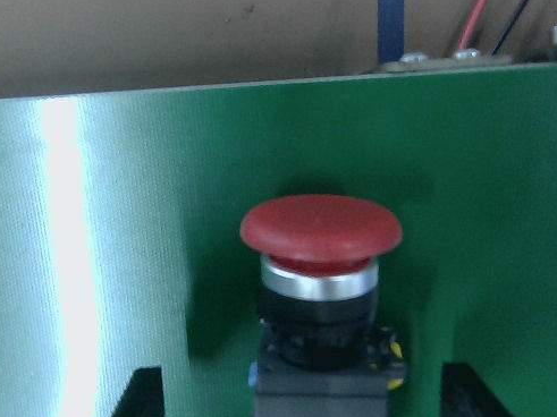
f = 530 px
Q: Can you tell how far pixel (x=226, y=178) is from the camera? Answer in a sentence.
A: Looking through the camera, pixel (x=226, y=178) is about 15.3 cm away.
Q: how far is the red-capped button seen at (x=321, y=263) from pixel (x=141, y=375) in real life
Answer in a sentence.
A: Pixel (x=141, y=375) and the red-capped button seen at (x=321, y=263) are 5.8 cm apart.
